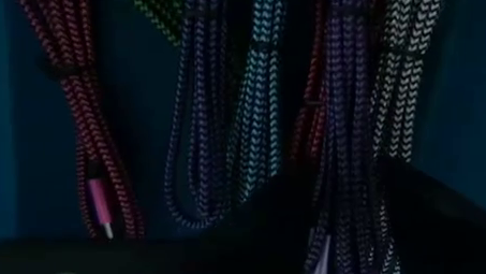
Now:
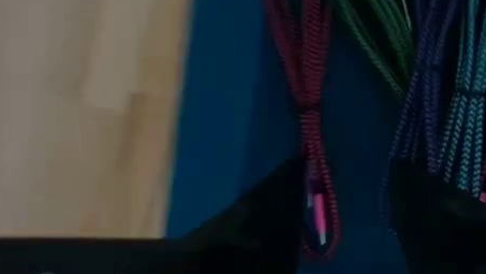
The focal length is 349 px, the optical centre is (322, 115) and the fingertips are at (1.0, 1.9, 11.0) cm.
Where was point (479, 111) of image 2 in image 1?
[270, 68]
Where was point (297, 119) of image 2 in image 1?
[61, 87]
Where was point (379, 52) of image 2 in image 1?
out of view
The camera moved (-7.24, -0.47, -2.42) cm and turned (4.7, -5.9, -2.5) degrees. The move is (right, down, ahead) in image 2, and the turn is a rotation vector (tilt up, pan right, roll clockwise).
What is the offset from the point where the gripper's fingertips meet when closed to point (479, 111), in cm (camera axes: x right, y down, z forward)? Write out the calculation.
In image 1: (270, 68)
Lens distortion: small
Corrected for the turn = (270, 68) rotated by (-4.7, 5.9, 2.5) degrees = (308, 96)
Disparity in x = 308 − 479 = -171 px
Pixels from centre = 308 − 322 = -14 px
Depth = (focal length × move right − pixels from centre × move ahead) ÷ disparity = (349 × (-7.24) − (-14) × (-2.42)) ÷ (-171) = (-2526.76 − 33.88) ÷ (-171) = -2560.64 ÷ (-171) = 15.0 cm
Right of the camera = (x − centre x) × depth ÷ focal length = (479 − 322) × 15.0 ÷ 349 = 6.7 cm
Down from the camera = (y − centre y) × depth ÷ focal length = (111 − 115) × 15.0 ÷ 349 = -0.2 cm
Offset = (right, down, depth) − fingertips = (6.7, -0.2, 15.0) − (1.0, 1.9, 11.0) = (5.7, -2.1, 4.0) cm
Would the fingertips close on that exact spot? no
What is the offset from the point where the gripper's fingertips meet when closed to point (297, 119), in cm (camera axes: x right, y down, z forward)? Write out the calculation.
In image 1: (61, 87)
Lens distortion: small
Corrected for the turn = (61, 87) rotated by (-4.7, 5.9, 2.5) degrees = (115, 107)
Disparity in x = 115 − 297 = -182 px
Pixels from centre = 115 − 322 = -207 px
Depth = (focal length × move right − pixels from centre × move ahead) ÷ disparity = (349 × (-7.24) − (-207) × (-2.42)) ÷ (-182) = (-2526.76 − 500.94) ÷ (-182) = -3027.7 ÷ (-182) = 16.6 cm
Right of the camera = (x − centre x) × depth ÷ focal length = (297 − 322) × 16.6 ÷ 349 = -1.2 cm
Down from the camera = (y − centre y) × depth ÷ focal length = (119 − 115) × 16.6 ÷ 349 = 0.2 cm
Offset = (right, down, depth) − fingertips = (-1.2, 0.2, 16.6) − (1.0, 1.9, 11.0) = (-2.2, -1.7, 5.6) cm
Would the fingertips close on that exact spot? no
